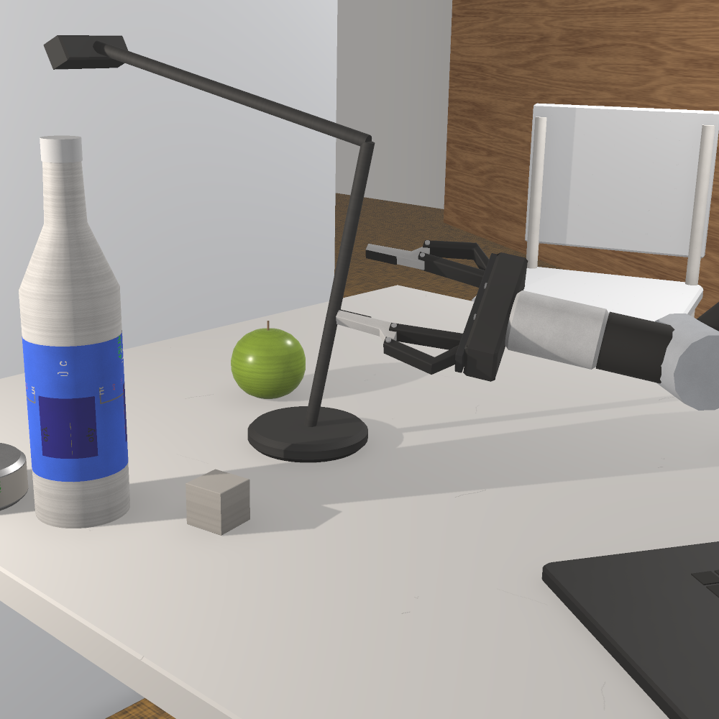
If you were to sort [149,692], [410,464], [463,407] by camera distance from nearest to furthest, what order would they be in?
[149,692] → [410,464] → [463,407]

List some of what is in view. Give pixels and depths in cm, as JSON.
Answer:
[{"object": "bottle", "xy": [73, 357], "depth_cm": 81.5}]

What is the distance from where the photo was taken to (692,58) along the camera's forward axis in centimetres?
390.8

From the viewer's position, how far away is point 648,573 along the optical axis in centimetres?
77.5

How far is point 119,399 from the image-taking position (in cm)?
85.3

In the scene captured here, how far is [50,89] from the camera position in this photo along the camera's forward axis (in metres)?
1.350

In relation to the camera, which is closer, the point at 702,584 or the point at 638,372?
the point at 702,584

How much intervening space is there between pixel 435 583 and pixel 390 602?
0.043m

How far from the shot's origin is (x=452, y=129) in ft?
19.009

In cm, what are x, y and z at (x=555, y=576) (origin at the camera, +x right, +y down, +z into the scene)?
(13.9, 15.5, 76.7)

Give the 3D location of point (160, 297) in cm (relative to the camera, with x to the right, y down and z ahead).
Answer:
(-28.5, -8.9, 154.7)

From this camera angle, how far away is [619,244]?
2.538 m

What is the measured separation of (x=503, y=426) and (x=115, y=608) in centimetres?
48.5

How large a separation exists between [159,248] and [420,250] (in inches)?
27.52

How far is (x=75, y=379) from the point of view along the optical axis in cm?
82.0

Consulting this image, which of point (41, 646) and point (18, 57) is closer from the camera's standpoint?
point (18, 57)

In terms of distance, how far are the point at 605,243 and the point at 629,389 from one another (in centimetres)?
139.5

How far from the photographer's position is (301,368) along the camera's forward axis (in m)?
1.147
